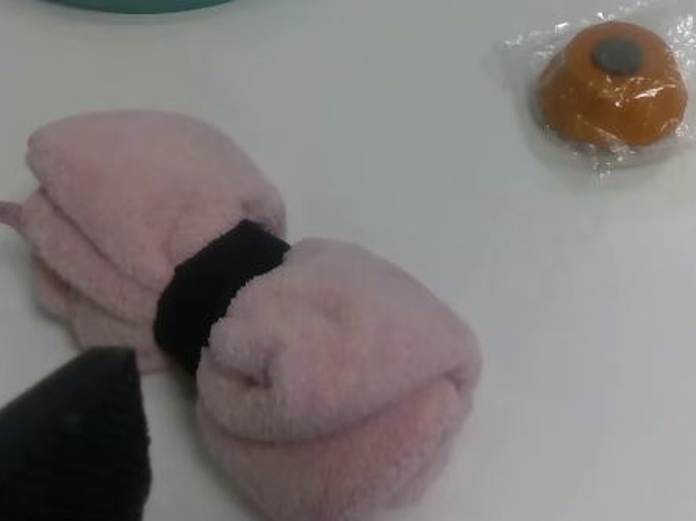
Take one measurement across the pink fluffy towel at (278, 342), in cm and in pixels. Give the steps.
Real size ≈ 18.7 cm
Edge pixels: (36, 132), (434, 477)
Size in the image = √((434 - 36)² + (477 - 132)²) = 527 px
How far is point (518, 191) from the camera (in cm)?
43.2
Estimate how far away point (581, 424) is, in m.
0.369
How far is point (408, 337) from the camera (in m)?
0.304
